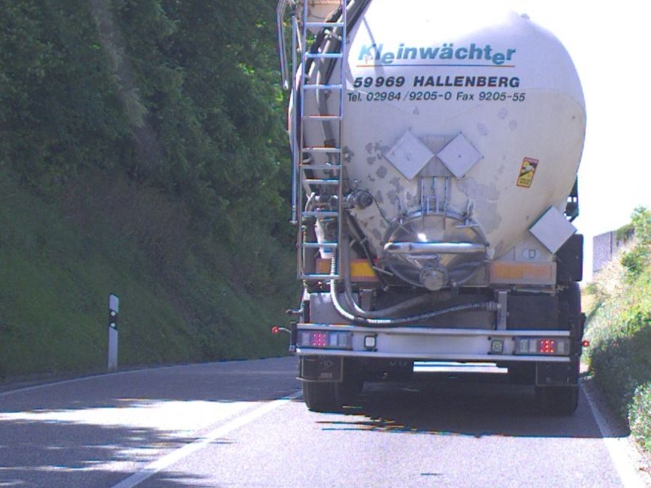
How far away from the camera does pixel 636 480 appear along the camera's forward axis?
16.9 meters

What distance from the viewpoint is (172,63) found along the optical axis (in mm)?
50130

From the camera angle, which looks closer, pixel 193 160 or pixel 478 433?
pixel 478 433

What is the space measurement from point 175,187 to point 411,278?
1394 inches

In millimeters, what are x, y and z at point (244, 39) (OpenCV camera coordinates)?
(-1823, -4535, 58208)

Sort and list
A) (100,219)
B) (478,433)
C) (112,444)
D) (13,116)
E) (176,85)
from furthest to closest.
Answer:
(176,85), (100,219), (13,116), (478,433), (112,444)

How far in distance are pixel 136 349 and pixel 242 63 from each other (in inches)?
874

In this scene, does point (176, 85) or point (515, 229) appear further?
point (176, 85)

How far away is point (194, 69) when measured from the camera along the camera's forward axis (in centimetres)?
5018

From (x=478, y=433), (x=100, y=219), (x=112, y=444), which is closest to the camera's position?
(x=112, y=444)

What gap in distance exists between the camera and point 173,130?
5376 centimetres

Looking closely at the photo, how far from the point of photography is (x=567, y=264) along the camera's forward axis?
70.6 ft

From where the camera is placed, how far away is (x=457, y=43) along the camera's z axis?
827 inches

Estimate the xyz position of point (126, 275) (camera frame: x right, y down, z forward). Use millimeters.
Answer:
(-3436, 535, 45001)

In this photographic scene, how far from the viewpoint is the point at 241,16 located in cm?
5132

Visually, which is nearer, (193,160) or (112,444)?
(112,444)

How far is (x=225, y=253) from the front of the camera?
5803cm

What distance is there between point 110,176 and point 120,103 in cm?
337

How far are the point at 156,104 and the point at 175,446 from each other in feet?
102

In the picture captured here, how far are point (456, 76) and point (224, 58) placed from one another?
3603cm

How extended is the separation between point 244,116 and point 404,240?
3810 centimetres

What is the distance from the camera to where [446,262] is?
21241 mm

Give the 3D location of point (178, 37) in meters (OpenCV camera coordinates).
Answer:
(-2.95, -4.10, 52.17)
